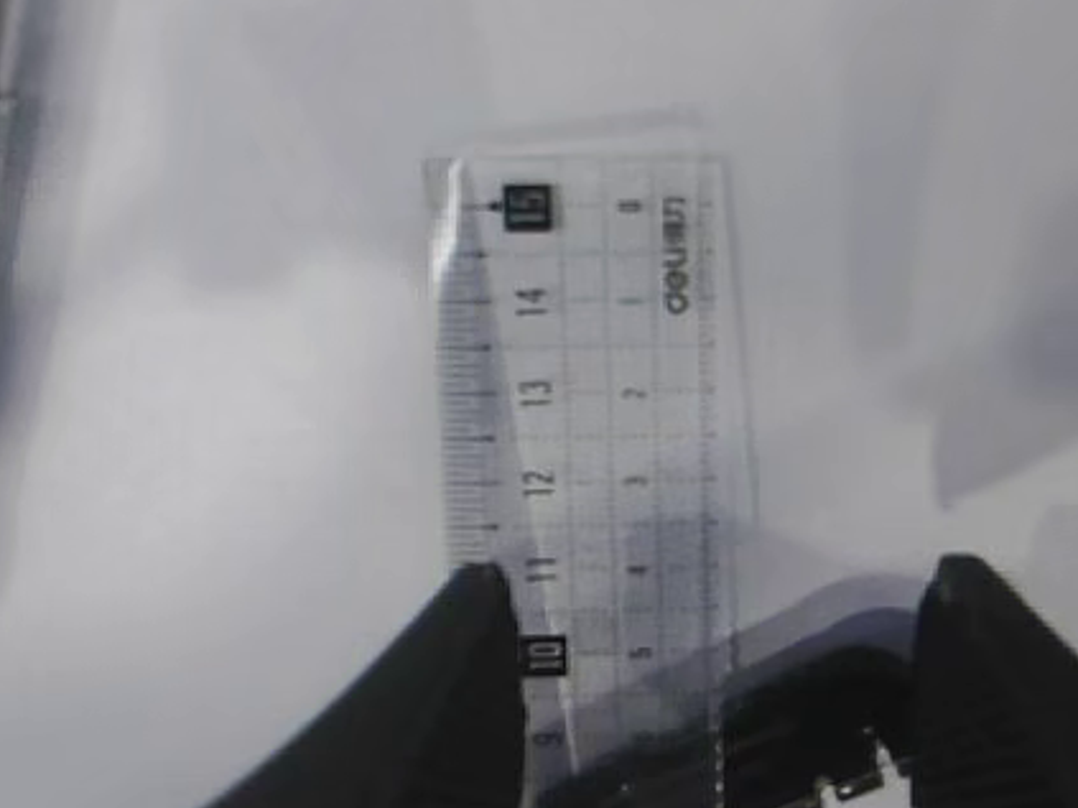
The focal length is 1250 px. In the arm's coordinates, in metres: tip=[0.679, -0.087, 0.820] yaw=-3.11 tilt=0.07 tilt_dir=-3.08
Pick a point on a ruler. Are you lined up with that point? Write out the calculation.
Ruler: pixel (584, 460)
Spot straight below the gripper: (693, 467)
Offset right in the image ≈ -0.012 m
Offset up in the image ≈ 0.001 m
Image right, in the arm's axes = (cos(yaw), sin(yaw)) = (cos(-3.11), sin(-3.11)) = (-1.000, -0.032)
Image up, in the arm's axes = (-sin(yaw), cos(yaw)) = (0.032, -1.000)
Move = offset right × image right + offset up × image up = -0.012 × (-1.000, -0.032) + 0.001 × (0.032, -1.000) = (0.012, -0.001) m
Target = tip + move = (0.679, -0.087) + (0.012, -0.001) = (0.691, -0.088) m
Distance to move = √(0.012² + (-0.001)²) = 0.012 m
Lined up (within 0.02 m)? 0.012 < 0.02, so yes
